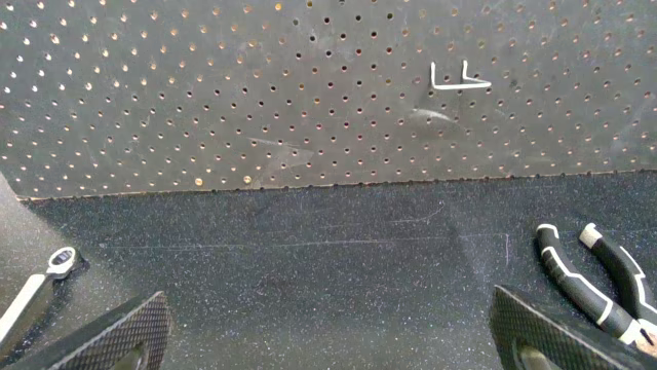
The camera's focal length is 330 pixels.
(1) Is the pliers at pixel (626, 319) right of the gripper or left of it?
a) right
b) left
Solution: a) right
(2) How much approach distance remains between the fingertips and the pliers at pixel (626, 319)?
a) 41.4 cm
b) 8.8 cm
c) 19.1 cm
Solution: b) 8.8 cm
(3) To point my fingers straight at the pegboard at pixel (169, 96), up or down in my image?
a) up
b) down
Solution: a) up
(4) Before grasping the pegboard at pixel (169, 96), does the gripper need to go left?
a) Yes
b) No
Solution: a) Yes
